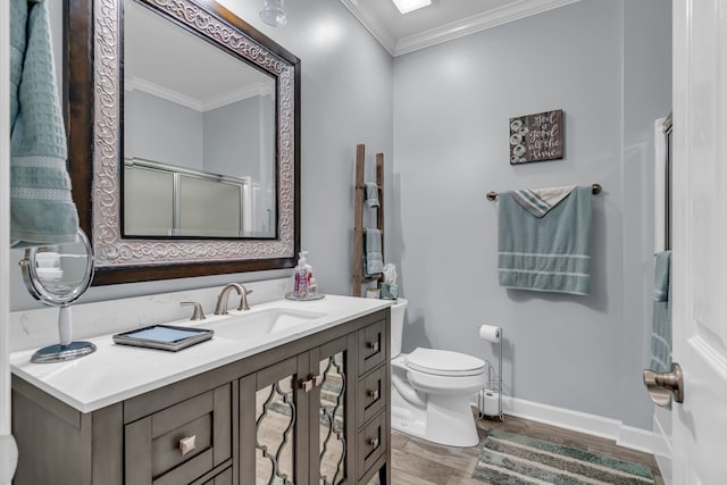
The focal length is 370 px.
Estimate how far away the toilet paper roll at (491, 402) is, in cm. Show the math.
Edges: (490, 390), (490, 416)
True span ≈ 16.4 cm
Span in the image = 416 − 390 = 26 px
Distance = focal length × true span / span in the image = 370 × 16.4 / 26 = 233.4 cm
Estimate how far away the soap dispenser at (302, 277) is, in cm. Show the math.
Edges: (302, 251), (301, 299)
True span ≈ 22.0 cm
Span in the image = √((302 − 301)² + (299 − 251)²) = 48 px
Distance = focal length × true span / span in the image = 370 × 22.0 / 48 = 169.6 cm
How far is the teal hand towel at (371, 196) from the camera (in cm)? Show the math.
Edges: (371, 182), (373, 208)
True span ≈ 16.9 cm
Span in the image = √((373 − 371)² + (208 − 182)²) = 26 px
Distance = focal length × true span / span in the image = 370 × 16.9 / 26 = 240.5 cm
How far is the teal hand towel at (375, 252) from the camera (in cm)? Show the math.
Edges: (373, 228), (374, 276)
True span ≈ 30.3 cm
Span in the image = √((374 − 373)² + (276 − 228)²) = 48 px
Distance = focal length × true span / span in the image = 370 × 30.3 / 48 = 233.6 cm
